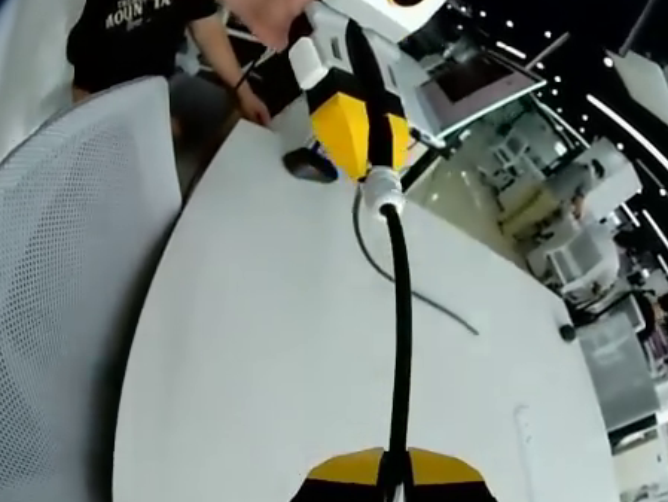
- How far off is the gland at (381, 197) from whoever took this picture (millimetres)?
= 149
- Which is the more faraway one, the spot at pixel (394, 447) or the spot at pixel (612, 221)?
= spot at pixel (612, 221)
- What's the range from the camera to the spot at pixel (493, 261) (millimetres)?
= 734
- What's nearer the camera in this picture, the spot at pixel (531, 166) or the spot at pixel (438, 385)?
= spot at pixel (438, 385)
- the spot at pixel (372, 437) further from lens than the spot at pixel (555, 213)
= no
